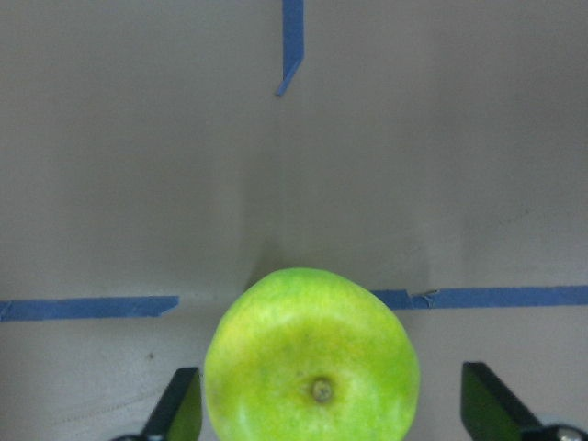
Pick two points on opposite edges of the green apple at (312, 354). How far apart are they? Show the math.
Physical size ≈ 8.4 cm
Edge pixels: (207, 354), (415, 354)
Apparent size = 415 − 207 = 208 px
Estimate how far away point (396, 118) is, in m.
0.204
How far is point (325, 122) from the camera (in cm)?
20.3
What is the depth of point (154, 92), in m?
0.199
